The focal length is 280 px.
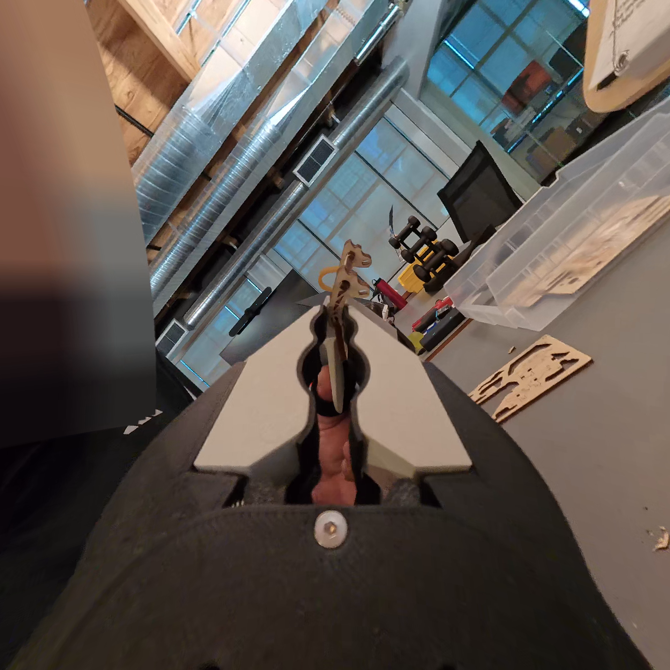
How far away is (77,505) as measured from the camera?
179 mm

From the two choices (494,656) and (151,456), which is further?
(151,456)

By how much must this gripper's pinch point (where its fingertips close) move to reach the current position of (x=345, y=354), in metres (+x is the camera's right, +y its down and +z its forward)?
(0.006, 0.026, 0.006)

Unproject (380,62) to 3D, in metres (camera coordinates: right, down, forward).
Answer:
(0.690, -4.152, 4.291)

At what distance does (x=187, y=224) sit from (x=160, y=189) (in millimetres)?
679

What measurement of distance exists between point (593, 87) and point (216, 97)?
2941 mm

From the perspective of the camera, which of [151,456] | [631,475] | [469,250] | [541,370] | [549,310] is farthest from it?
[469,250]

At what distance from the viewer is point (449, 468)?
64mm

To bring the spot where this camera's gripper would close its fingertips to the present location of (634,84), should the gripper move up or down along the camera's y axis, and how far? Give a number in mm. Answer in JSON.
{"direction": "up", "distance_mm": 178}

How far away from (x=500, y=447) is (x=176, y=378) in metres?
0.34

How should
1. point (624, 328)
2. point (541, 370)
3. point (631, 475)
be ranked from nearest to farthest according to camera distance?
1. point (631, 475)
2. point (624, 328)
3. point (541, 370)

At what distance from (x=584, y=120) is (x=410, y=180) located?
2.41 metres

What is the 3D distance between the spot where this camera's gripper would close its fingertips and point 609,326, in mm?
302

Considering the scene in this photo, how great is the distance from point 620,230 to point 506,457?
445 mm

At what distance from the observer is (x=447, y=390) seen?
3.30 inches

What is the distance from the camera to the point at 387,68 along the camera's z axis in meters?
4.03

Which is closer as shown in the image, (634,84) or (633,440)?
(633,440)

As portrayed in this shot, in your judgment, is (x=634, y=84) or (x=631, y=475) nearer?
(x=631, y=475)

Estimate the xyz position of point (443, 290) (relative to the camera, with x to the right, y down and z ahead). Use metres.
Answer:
(0.419, -0.171, 1.083)

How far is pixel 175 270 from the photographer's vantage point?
11.281ft

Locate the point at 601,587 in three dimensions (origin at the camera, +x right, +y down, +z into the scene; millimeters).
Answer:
(142, 134, 149)

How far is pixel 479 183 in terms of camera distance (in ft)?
4.72

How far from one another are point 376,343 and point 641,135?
453 millimetres

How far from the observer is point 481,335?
0.50 metres

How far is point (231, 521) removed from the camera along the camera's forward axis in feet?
0.16

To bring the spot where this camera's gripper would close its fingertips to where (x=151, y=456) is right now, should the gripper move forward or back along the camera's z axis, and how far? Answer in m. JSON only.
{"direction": "back", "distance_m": 0.088}

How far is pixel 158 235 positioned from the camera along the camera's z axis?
3.59m
